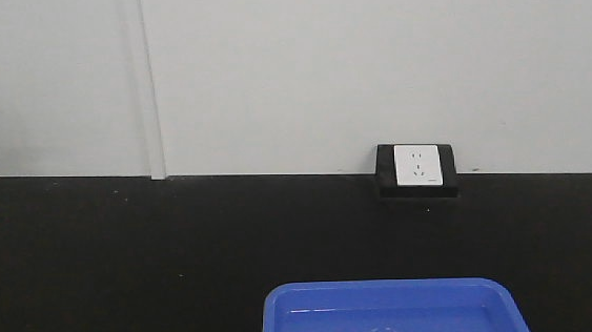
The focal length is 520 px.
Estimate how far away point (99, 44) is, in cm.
94.5
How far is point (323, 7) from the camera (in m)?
0.914
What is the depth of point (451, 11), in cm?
92.1
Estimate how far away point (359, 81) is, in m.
0.972
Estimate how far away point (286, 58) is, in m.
0.951
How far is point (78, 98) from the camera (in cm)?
98.3
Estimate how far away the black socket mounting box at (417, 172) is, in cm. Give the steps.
Edges: (417, 144), (417, 199)
True size ~ 11.0 cm
Apparent size = 199 - 144 = 55 px
Distance = focal length * true size / apparent size = 520 * 11.0 / 55 = 104.0 cm
